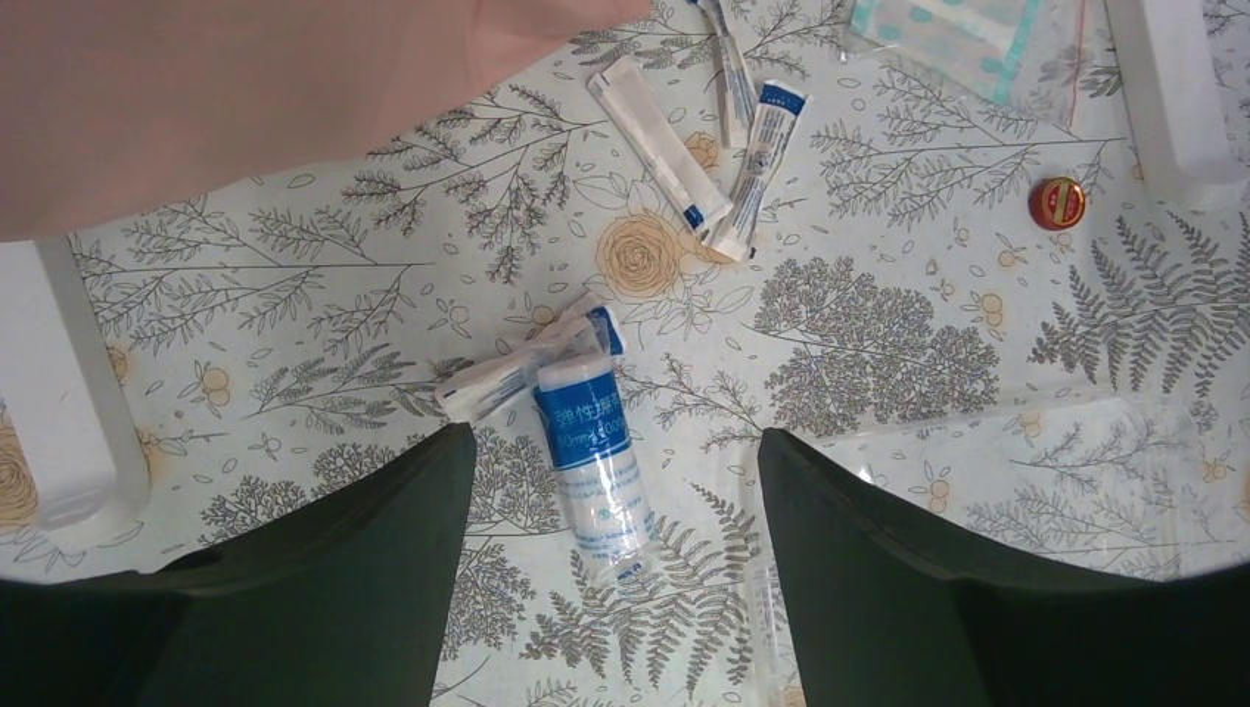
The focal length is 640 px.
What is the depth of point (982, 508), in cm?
31.5
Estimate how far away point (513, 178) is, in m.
0.283
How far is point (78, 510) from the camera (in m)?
0.239
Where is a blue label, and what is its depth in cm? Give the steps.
Location: (584, 416)
Edge pixels: (546, 430), (622, 411)
Size in the image = √((622 − 546)² + (430 − 411)²) = 78 px
Real size ≈ 3.2 cm
Depth = focal length × real size / size in the image = 640 × 3.2 / 78 = 26.3 cm
